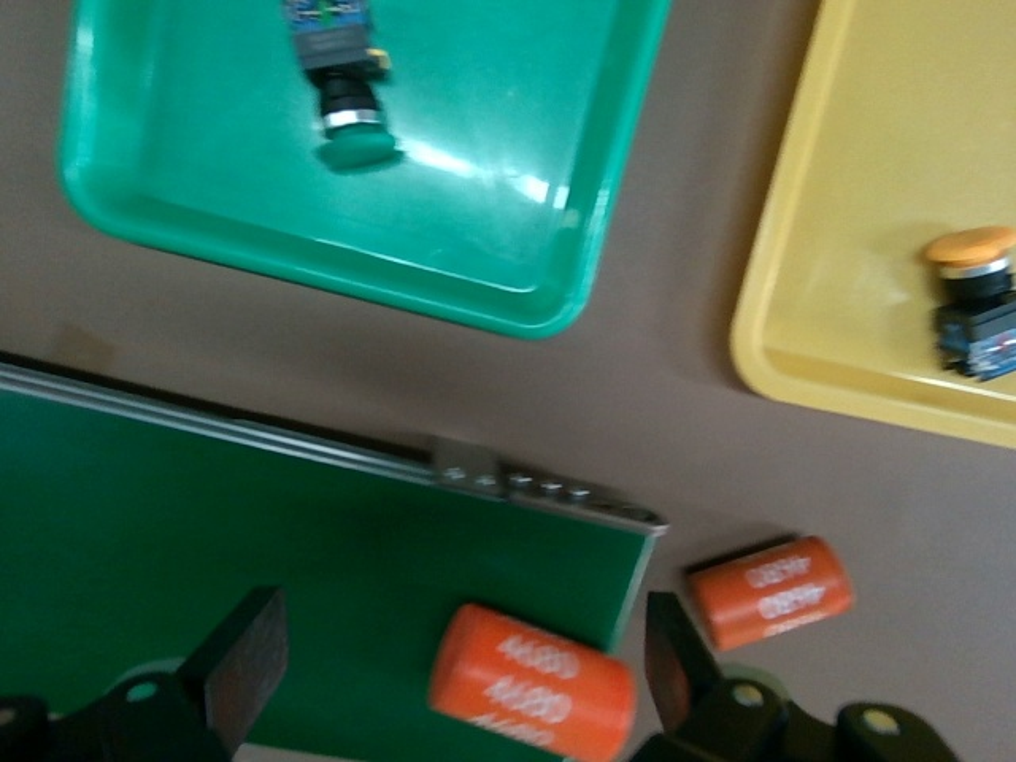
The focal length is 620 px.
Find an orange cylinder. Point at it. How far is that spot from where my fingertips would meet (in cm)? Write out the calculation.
Where the fingertips would meet: pixel (471, 607), depth ≈ 16.4 cm
Orange cylinder: pixel (510, 678), depth ≈ 27.7 cm
Ahead = object depth - fingertip depth = 27.7 - 16.4 = 11.3 cm
Right of the fingertips ≈ 1.0 cm
Down from the fingertips ≈ 7.4 cm
Distance = √(ahead² + right² + down²) = √(11.3² + 1.0² + 7.4²) = 13.5 cm
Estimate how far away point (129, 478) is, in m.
0.262
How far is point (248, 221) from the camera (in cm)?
31.0
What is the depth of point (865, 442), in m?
0.368
